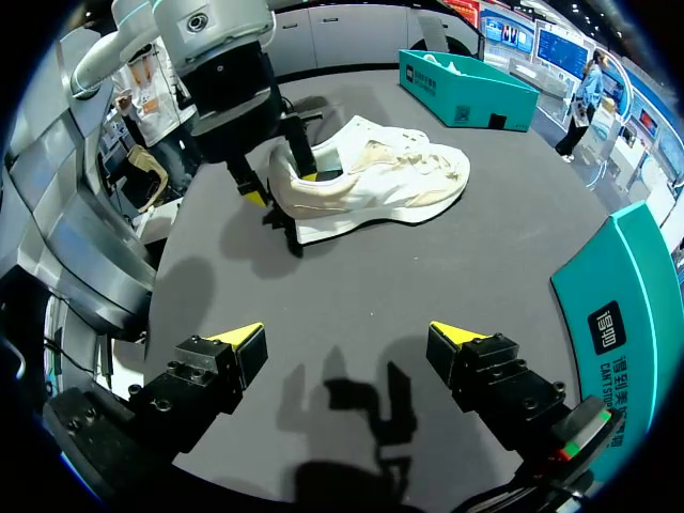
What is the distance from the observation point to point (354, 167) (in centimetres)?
23.2

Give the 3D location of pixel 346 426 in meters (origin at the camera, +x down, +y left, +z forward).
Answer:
(0.178, 0.000, 0.171)

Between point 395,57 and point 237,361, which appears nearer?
point 237,361

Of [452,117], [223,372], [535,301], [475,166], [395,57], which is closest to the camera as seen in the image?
[223,372]

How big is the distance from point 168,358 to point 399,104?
2.468 feet

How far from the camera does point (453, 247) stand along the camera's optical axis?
272 mm

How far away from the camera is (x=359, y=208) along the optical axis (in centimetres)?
27.3

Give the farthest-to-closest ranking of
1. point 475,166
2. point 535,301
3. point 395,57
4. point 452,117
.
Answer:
point 395,57
point 452,117
point 475,166
point 535,301

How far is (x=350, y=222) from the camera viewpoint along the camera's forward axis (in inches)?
11.50

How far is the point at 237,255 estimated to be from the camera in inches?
11.75

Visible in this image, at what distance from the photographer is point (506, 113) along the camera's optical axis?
39.9 cm

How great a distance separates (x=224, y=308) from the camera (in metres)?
0.26

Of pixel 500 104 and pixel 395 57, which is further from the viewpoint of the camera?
pixel 395 57

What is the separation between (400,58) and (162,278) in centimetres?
87.6

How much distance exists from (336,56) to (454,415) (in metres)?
2.77

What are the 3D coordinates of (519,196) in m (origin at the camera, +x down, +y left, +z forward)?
(-0.088, -0.308, 0.310)

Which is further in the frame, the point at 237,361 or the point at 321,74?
the point at 321,74

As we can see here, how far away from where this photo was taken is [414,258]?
0.886 ft

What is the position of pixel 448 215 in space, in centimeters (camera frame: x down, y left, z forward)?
(-4.4, -14.6, 30.2)

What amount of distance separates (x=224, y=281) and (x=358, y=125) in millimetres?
270

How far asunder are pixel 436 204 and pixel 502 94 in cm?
40.5

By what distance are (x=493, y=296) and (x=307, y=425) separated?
25.4cm

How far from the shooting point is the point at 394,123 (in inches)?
18.25
